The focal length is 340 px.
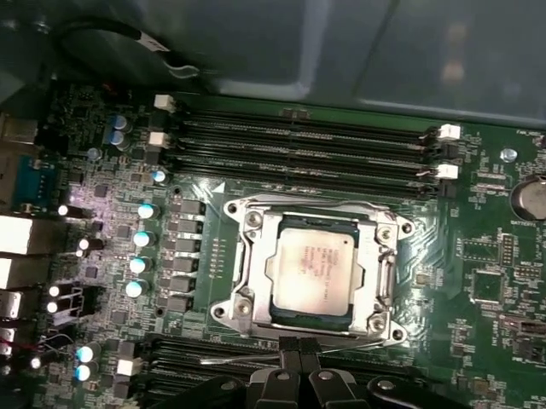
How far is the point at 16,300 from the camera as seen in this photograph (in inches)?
6.60

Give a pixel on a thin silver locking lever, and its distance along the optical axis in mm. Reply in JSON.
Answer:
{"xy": [241, 359], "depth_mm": 174}

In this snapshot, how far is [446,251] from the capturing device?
0.588 ft

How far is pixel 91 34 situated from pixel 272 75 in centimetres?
8.3

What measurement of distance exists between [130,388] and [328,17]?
0.18 metres

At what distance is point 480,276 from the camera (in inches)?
7.00

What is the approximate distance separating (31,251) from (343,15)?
0.562ft

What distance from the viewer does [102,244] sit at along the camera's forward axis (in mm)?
184

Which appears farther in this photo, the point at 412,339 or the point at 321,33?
the point at 412,339

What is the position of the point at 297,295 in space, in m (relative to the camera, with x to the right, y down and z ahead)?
(0.013, 0.044, 0.172)

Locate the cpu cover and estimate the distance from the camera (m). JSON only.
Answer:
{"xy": [254, 255], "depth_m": 0.176}

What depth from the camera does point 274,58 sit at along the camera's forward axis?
15.5 centimetres

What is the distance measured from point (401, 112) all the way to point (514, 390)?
15.6 cm

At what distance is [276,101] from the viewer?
0.19 meters

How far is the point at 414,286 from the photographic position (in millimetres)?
178

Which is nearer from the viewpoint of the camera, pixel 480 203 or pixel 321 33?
pixel 321 33

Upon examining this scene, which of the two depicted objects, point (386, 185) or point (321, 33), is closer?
point (321, 33)

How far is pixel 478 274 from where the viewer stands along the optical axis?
7.00 inches

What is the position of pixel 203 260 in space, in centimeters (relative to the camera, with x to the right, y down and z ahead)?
(-3.7, 2.7, 18.2)
